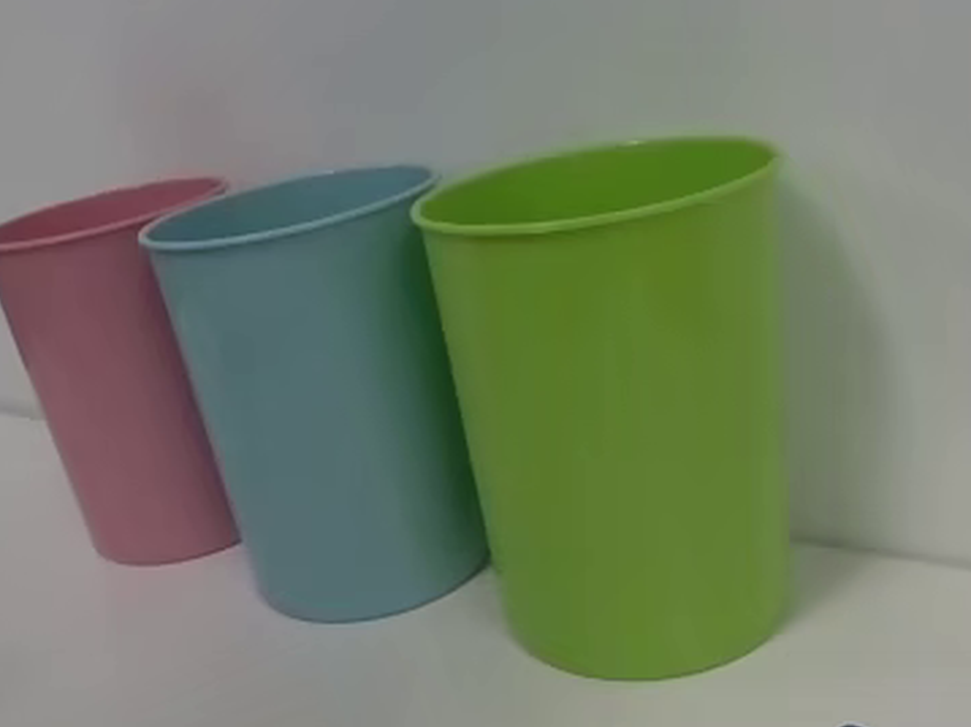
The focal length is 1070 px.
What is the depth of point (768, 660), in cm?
50.3
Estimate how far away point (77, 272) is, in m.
0.62
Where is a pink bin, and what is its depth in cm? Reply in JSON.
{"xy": [90, 326], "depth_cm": 63.3}
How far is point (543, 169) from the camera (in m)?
0.55
